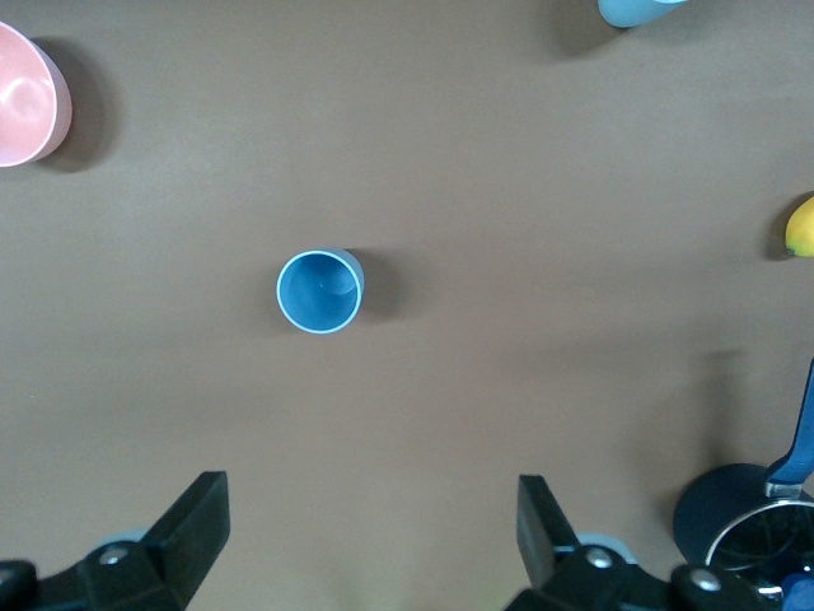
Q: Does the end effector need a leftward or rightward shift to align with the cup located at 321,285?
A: Left.
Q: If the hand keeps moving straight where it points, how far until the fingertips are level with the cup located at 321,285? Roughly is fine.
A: 0.41 meters.
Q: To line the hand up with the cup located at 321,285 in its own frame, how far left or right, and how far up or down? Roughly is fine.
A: Left 0.09 meters, up 0.04 meters.
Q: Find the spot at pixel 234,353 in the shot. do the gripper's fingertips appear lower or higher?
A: Lower.
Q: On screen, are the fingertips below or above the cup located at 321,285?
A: Below.
